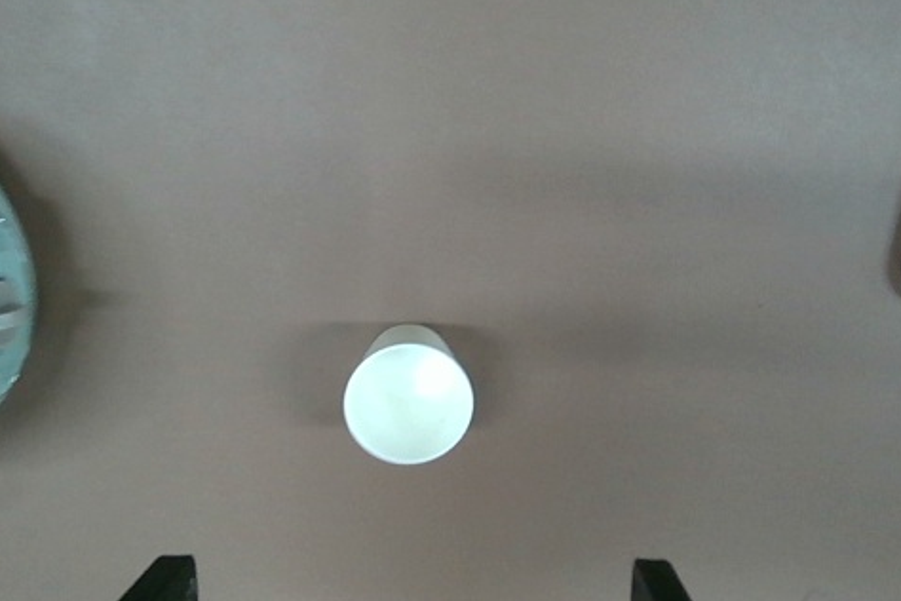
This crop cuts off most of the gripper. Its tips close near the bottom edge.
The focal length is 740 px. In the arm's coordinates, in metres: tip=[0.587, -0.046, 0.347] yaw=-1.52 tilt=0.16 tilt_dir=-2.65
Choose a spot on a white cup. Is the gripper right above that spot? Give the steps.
White cup: at (409, 398)
Spot straight below the gripper: (408, 290)
Offset right in the picture ≈ -0.002 m
Offset up in the picture ≈ -0.051 m
Picture right, in the arm's axes = (cos(yaw), sin(yaw)) = (cos(-1.52), sin(-1.52)) = (0.051, -0.999)
Picture up, in the arm's axes = (-sin(yaw), cos(yaw)) = (0.999, 0.051)
Move = offset right · picture right + offset up · picture up = -0.002 · (0.051, -0.999) + (-0.051) · (0.999, 0.051) = (-0.051, -0.001) m
New position = tip + move = (0.587, -0.046) + (-0.051, -0.001) = (0.536, -0.047) m
Distance to move = √((-0.051)² + (-0.001)²) = 0.051 m
Lined up (within 0.02 m)? 0.051 ≥ 0.02, so no
